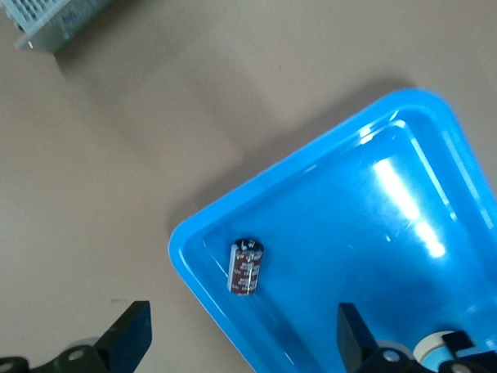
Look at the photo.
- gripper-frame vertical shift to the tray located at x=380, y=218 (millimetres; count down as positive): -34
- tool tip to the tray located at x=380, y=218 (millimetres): 174
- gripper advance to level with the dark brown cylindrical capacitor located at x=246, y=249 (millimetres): 120
